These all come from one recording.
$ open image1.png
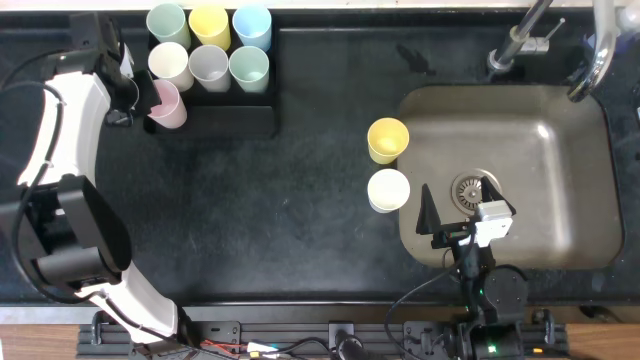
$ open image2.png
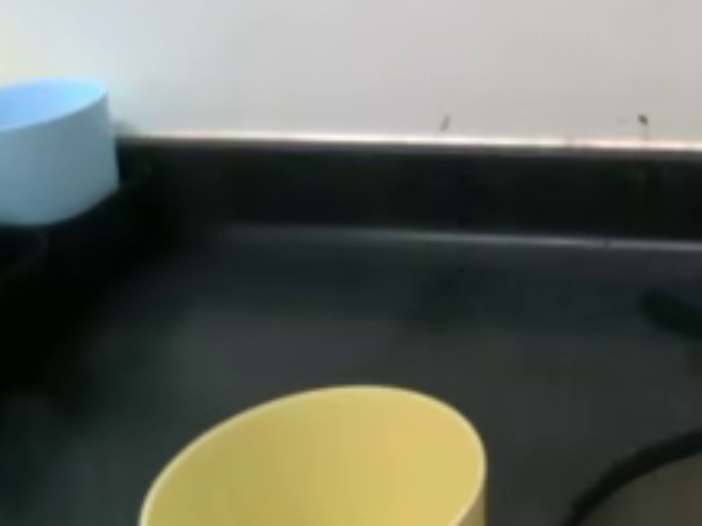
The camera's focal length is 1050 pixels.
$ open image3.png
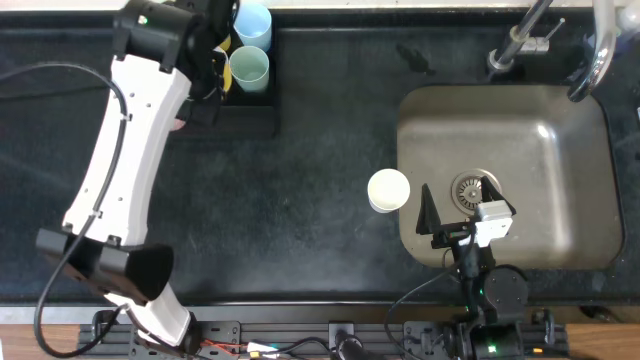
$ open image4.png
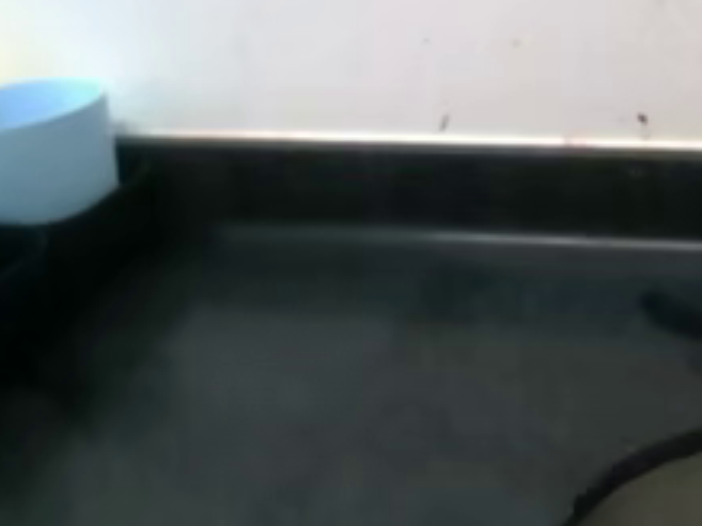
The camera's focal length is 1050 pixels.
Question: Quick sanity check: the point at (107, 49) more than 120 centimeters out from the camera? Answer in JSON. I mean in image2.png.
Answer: {"estimate": false}

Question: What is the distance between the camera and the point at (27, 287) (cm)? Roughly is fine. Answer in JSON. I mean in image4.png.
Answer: {"estimate_cm": 49}

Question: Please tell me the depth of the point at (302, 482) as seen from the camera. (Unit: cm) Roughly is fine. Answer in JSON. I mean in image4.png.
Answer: {"estimate_cm": 39}

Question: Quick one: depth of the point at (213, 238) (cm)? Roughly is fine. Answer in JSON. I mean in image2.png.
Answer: {"estimate_cm": 59}

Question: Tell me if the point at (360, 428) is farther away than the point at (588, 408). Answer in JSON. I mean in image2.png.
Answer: {"estimate": false}

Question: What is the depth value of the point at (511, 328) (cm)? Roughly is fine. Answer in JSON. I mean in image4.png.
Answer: {"estimate_cm": 46}

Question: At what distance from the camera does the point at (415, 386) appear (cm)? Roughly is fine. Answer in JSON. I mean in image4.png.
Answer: {"estimate_cm": 44}

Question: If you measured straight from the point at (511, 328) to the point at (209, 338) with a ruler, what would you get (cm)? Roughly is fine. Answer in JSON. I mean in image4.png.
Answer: {"estimate_cm": 14}

